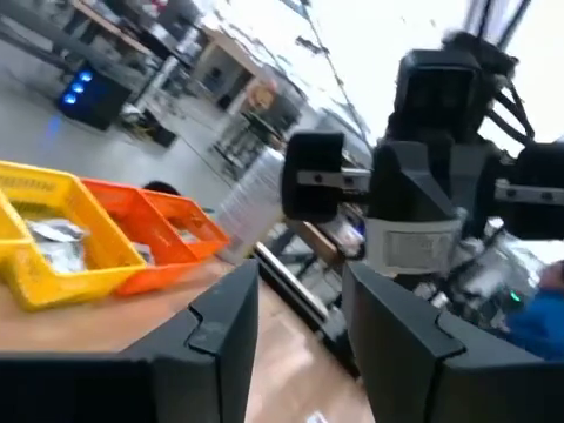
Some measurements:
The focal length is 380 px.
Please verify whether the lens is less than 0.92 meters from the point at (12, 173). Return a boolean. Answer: True
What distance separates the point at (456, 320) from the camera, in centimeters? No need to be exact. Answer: 7 centimeters
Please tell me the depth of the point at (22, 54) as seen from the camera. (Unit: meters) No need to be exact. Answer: 3.46 meters
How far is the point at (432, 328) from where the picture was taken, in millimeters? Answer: 67 millimeters
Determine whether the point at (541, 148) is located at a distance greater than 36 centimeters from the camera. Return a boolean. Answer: False
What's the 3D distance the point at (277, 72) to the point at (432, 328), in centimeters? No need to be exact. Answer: 451 centimeters
